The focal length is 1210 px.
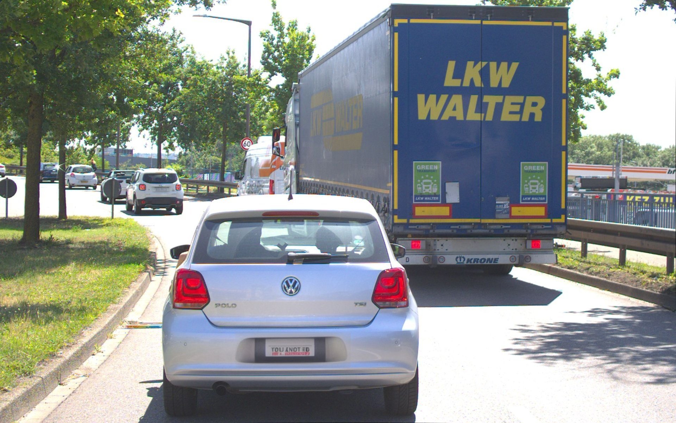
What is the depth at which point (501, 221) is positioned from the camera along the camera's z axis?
16963 millimetres

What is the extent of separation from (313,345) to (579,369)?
3572 millimetres

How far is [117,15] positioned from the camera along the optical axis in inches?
552

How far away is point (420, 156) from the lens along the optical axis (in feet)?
55.2

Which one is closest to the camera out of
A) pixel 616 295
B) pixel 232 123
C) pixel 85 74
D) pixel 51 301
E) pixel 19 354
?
pixel 19 354

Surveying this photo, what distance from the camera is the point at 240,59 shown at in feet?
198

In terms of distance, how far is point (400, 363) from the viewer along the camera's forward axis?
7324 mm

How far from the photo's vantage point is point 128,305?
1381 centimetres

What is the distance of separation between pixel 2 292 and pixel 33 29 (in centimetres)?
383

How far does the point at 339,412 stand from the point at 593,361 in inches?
144

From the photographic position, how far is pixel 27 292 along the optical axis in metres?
15.4

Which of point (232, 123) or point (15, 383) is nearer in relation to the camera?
point (15, 383)

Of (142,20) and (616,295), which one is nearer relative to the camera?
(142,20)

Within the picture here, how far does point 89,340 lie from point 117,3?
486 cm

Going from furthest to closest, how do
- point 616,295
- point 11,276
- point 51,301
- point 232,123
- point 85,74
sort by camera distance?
1. point 232,123
2. point 85,74
3. point 11,276
4. point 616,295
5. point 51,301

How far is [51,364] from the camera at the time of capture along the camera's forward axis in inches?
363

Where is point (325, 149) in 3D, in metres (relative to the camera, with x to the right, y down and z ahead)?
(-0.24, -1.28, 26.91)

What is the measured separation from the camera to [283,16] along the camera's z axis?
50313 millimetres

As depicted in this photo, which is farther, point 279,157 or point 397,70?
point 279,157

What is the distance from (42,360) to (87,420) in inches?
54.7

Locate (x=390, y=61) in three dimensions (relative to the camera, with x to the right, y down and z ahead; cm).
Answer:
(80, -209, 1752)

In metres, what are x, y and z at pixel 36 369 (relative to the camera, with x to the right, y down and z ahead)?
(-2.16, 1.17, 8.73)

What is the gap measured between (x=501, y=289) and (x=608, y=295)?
1.58m
